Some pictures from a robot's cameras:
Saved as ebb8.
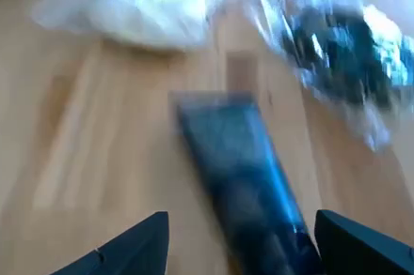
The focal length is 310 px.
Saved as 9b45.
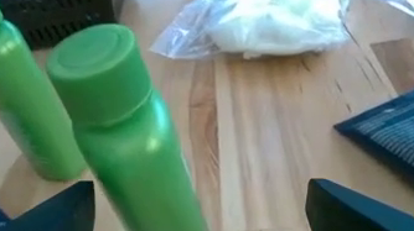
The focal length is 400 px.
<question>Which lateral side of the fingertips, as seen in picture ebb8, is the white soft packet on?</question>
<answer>left</answer>
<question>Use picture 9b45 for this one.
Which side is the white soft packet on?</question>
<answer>right</answer>
